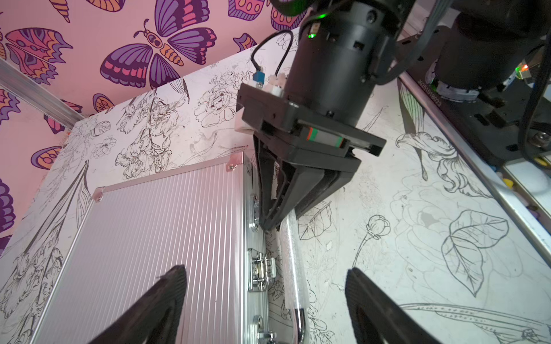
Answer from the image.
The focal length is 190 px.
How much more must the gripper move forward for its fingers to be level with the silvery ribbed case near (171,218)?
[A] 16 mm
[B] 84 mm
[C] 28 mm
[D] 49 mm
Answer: B
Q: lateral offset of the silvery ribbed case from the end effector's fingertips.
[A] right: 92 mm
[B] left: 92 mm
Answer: B
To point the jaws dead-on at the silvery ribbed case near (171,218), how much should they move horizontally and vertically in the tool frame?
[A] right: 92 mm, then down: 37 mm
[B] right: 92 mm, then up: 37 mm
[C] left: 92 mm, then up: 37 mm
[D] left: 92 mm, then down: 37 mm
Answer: D
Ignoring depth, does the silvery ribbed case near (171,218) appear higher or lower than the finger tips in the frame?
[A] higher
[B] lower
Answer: A
